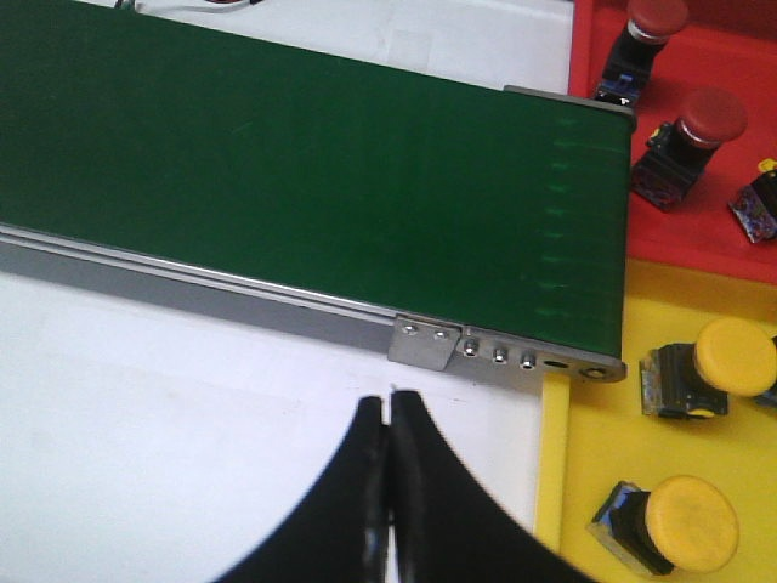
In gripper-forward terms, how far away is the yellow button located at x=692, y=522 from the tips? Report lengths in metres. -> about 0.101 m
How far is the red button located at x=648, y=18 displaced vertically from the end effector's aim, in the end effector frame? Report lengths in metres. -> up by 0.090 m
Is the yellow tray located at x=613, y=442 beyond where the jaws end up after a 0.075 m advance along their pointing direction? Write 1 for yes and 0 for no. -> 1
What side-to-side motion aligns the claw with the yellow button located at x=692, y=522? Report lengths in metres. -> right by 0.124 m
Relative to my gripper, is the red button located at x=648, y=18 on the left or the right? -> right
